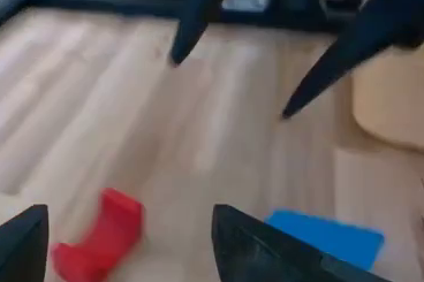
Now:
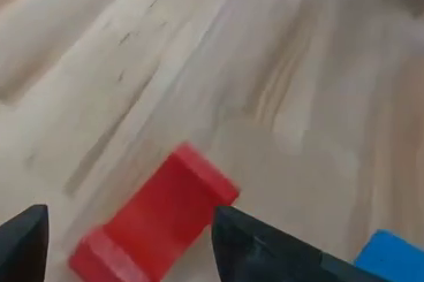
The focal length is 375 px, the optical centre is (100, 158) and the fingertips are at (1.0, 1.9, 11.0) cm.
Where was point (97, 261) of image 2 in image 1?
[72, 266]
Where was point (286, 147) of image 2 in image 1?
[201, 173]
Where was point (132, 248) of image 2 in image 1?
[92, 255]
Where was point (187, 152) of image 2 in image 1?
[114, 193]
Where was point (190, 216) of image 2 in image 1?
[120, 228]
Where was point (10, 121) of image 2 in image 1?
[17, 203]
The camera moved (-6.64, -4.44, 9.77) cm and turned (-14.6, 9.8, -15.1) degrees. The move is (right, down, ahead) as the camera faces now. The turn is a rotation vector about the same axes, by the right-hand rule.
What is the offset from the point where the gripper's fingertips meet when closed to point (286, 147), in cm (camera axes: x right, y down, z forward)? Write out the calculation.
In image 1: (201, 173)
Lens distortion: small
Corrected for the turn = (201, 173) rotated by (14.6, -9.8, 15.1) degrees = (141, 95)
Disparity in x = 141 - 286 = -145 px
Pixels from centre = 141 - 100 = 41 px
Depth = (focal length * move right - pixels from centre * move ahead) / disparity = (375 * (-6.64) - 41 * 9.77) / (-145) = (-2490 - 400.57) / (-145) = -2890.57 / (-145) = 19.9 cm
Right of the camera = (x - centre x) * depth / focal length = (286 - 100) * 19.9 / 375 = 9.9 cm
Down from the camera = (y - centre y) * depth / focal length = (147 - 158) * 19.9 / 375 = -0.6 cm
From the fingertips = (right, down, depth) - fingertips = (9.9, -0.6, 19.9) - (1.0, 1.9, 11.0) = (8.9, -2.5, 8.9) cm
If I closed now, would that point be between the fingertips? no
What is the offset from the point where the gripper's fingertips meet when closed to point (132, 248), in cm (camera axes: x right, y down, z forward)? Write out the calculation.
In image 1: (92, 255)
Lens distortion: small
Corrected for the turn = (92, 255) rotated by (14.6, -9.8, 15.1) degrees = (16, 145)
Disparity in x = 16 - 132 = -116 px
Pixels from centre = 16 - 100 = -84 px
Depth = (focal length * move right - pixels from centre * move ahead) / disparity = (375 * (-6.64) - (-84) * 9.77) / (-116) = (-2490 - (-820.68)) / (-116) = -1669.32 / (-116) = 14.4 cm
Right of the camera = (x - centre x) * depth / focal length = (132 - 100) * 14.4 / 375 = 1.2 cm
Down from the camera = (y - centre y) * depth / focal length = (248 - 158) * 14.4 / 375 = 3.5 cm
From the fingertips = (right, down, depth) - fingertips = (1.2, 3.5, 14.4) - (1.0, 1.9, 11.0) = (0.2, 1.6, 3.4) cm
If I closed now, would that point be between the fingertips? no
